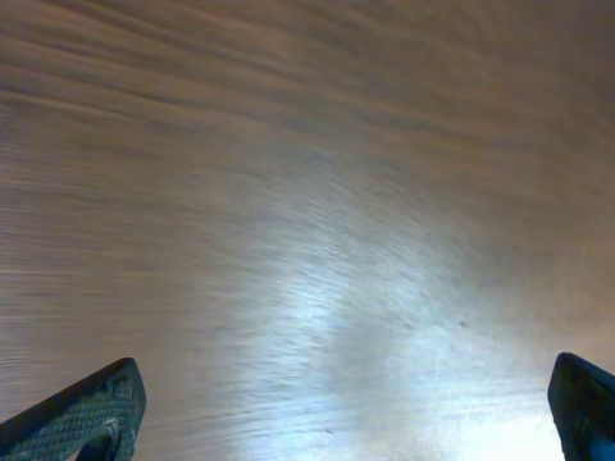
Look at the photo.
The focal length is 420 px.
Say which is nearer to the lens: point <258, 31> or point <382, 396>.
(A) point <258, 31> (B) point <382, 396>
A
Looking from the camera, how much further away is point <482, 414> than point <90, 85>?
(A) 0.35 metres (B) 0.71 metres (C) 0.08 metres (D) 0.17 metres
D
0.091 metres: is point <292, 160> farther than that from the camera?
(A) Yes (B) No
A
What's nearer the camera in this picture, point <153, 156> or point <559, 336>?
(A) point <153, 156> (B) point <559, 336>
A
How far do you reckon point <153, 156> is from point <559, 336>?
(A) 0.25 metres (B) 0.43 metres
A
